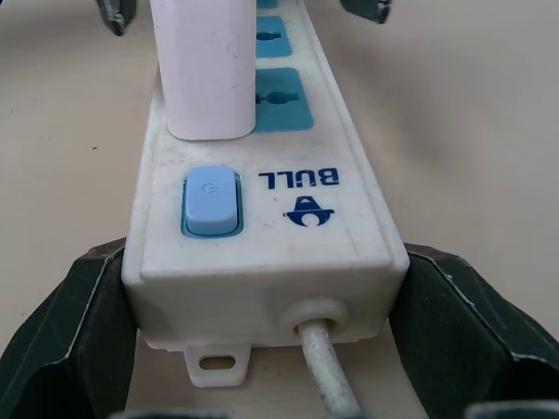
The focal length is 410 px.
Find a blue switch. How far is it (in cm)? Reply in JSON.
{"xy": [209, 189], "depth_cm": 8.5}
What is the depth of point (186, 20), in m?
0.082
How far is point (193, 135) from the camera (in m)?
0.100
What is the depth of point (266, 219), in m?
0.083
